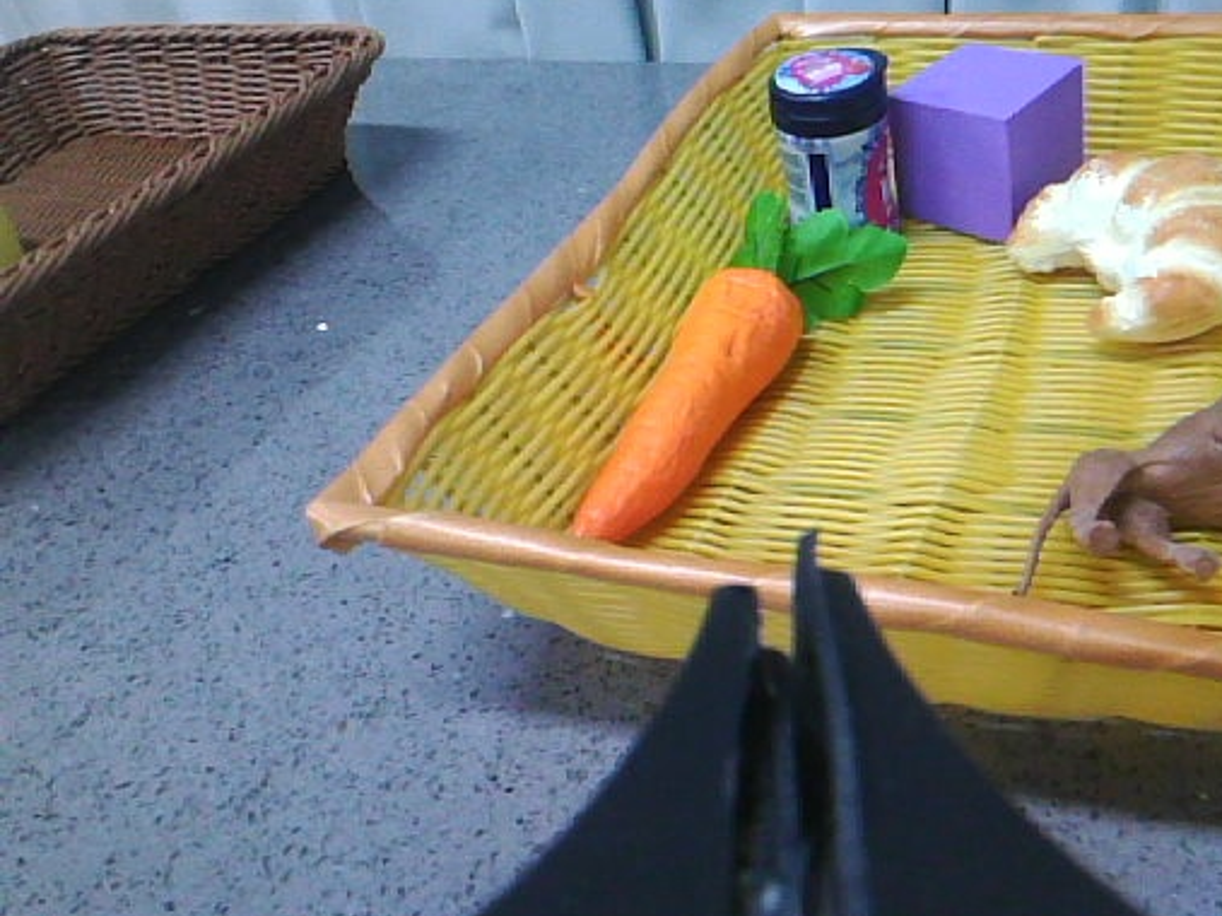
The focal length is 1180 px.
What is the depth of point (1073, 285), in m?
0.481
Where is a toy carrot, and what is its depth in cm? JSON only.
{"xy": [801, 276], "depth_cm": 46.3}
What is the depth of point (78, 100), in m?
0.696
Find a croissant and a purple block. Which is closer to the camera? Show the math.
Croissant: pixel (1165, 227), depth ≈ 43.2 cm
Purple block: pixel (982, 121), depth ≈ 48.0 cm
Comparison: 43.2 < 48.0
Closer to the camera: croissant
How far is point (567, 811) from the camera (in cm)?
30.0
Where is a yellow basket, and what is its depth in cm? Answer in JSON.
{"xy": [924, 423], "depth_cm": 41.1}
